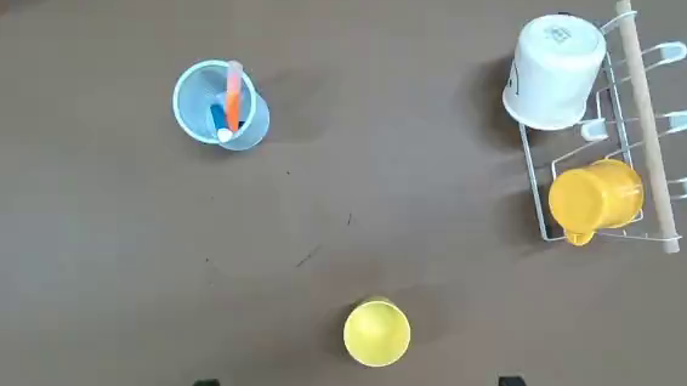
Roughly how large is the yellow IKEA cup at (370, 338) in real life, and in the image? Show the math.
Actual size ≈ 8.4 cm
Endpoints: (352, 357), (400, 309)
Size in pixels = √((400 − 352)² + (357 − 309)²) = 68 px
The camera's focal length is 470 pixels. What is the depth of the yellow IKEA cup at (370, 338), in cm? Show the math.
Distance = focal length × actual size / size in pixels = 470 × 8.4 / 68 = 58.1 cm
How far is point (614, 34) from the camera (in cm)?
61.2
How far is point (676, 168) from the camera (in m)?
0.624
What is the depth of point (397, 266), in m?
0.618
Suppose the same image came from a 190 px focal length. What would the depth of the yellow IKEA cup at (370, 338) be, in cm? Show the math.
Distance = focal length × actual size / size in pixels = 190 × 8.4 / 68 = 23.5 cm
